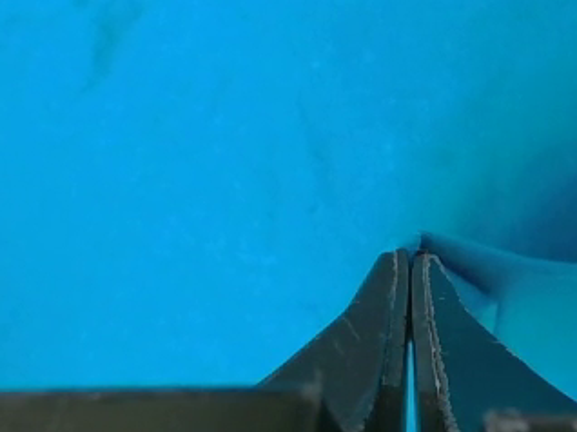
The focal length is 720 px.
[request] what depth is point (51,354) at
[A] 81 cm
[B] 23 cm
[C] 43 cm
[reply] [C] 43 cm
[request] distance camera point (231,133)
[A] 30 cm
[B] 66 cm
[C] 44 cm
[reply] [A] 30 cm
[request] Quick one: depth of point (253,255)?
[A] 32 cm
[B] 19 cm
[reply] [A] 32 cm
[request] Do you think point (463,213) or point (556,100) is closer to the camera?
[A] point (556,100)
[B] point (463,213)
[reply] [A] point (556,100)
